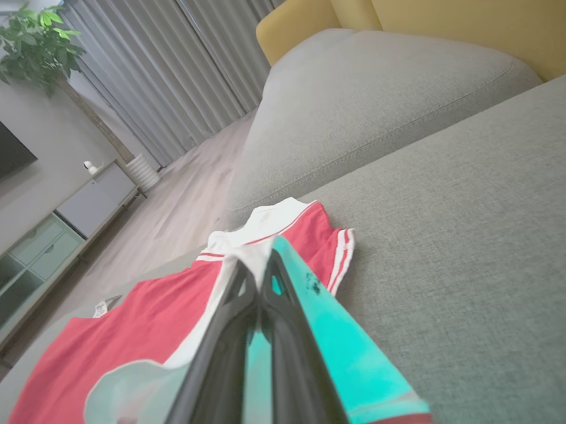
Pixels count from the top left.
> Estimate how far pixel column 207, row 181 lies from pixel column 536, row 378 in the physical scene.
85.1 in
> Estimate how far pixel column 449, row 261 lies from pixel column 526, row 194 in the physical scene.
2.7 in
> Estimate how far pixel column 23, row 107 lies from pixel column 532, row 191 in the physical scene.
137.7 in
